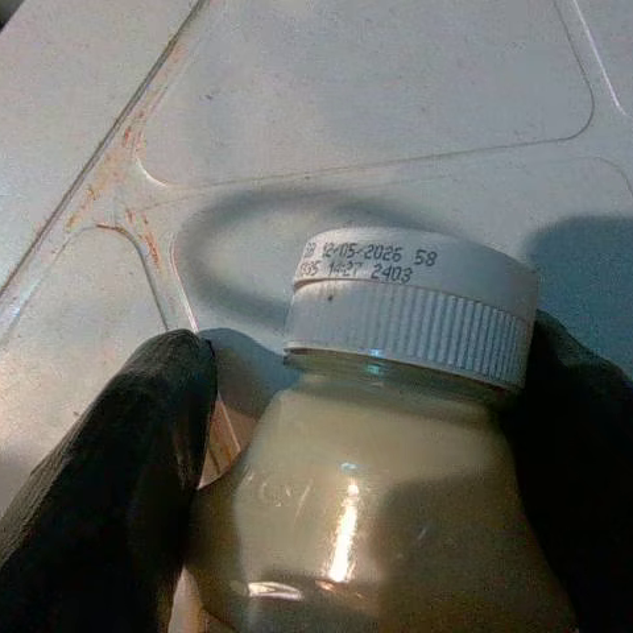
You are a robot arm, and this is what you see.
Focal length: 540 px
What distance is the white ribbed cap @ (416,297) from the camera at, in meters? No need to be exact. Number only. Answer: 0.07
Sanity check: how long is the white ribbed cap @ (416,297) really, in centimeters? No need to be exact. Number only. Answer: 4
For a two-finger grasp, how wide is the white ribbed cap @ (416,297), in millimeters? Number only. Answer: 18
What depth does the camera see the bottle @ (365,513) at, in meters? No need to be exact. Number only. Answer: 0.07
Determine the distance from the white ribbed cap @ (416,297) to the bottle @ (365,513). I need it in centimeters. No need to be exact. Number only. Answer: 3
